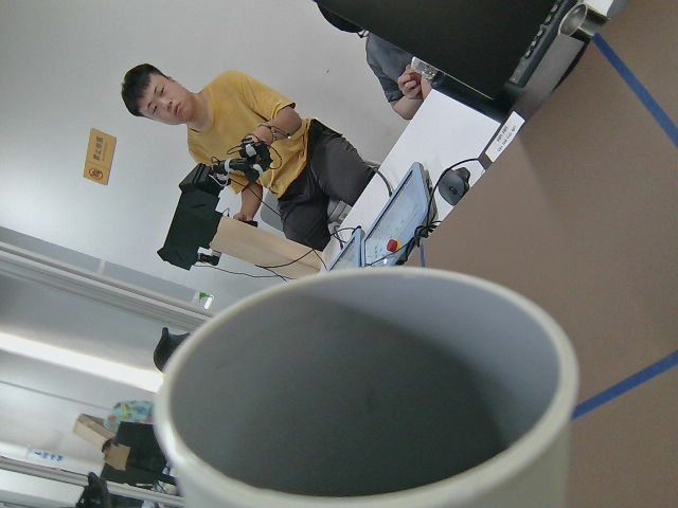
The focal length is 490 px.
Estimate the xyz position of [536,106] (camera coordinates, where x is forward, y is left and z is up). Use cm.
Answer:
(73.9, -29.6, 22.1)

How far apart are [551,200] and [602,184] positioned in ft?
0.24

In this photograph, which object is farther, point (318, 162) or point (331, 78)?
point (331, 78)

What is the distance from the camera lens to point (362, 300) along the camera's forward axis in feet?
0.46

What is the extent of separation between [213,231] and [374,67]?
2.632ft

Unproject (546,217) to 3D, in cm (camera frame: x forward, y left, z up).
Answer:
(57.9, -24.3, 4.1)

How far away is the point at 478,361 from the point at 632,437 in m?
0.34

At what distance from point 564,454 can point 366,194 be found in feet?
5.05

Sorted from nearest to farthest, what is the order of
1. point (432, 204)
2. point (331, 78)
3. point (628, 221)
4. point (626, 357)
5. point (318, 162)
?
point (626, 357), point (628, 221), point (432, 204), point (318, 162), point (331, 78)

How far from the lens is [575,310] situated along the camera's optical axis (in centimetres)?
48.7

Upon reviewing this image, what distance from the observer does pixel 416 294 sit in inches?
5.37

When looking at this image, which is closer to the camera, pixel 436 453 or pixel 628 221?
pixel 436 453

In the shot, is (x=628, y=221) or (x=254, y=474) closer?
(x=254, y=474)

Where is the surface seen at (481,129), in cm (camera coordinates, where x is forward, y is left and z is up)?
(102.8, -29.6, 25.8)

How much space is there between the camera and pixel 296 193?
2117mm

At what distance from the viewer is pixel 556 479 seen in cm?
8.8

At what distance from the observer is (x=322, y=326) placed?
0.463 ft

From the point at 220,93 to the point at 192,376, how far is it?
209.4 centimetres

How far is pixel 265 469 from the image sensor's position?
0.443ft

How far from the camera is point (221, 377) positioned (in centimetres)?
12.4

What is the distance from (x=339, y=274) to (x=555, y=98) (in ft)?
2.01

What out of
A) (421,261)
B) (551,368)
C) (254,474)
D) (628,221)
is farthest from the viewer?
(421,261)

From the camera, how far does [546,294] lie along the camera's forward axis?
534 millimetres
